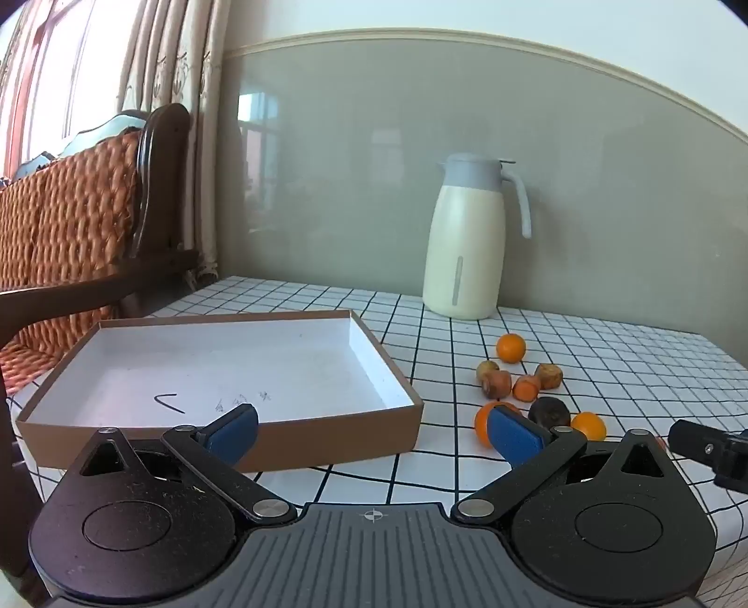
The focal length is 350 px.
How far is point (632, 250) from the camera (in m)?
0.582
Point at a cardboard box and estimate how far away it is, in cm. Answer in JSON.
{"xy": [326, 389], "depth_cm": 34.0}
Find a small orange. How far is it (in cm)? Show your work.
Pixel: (510, 347)
Endpoints: (508, 363), (513, 333)
Size in the image = √((513 - 508)² + (363 - 333)²) = 30 px
Real size ≈ 3.8 cm
Depth = focal length × real size / size in the image = 350 × 3.8 / 30 = 44.3 cm
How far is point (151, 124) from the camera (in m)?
0.517
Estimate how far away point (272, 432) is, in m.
0.216
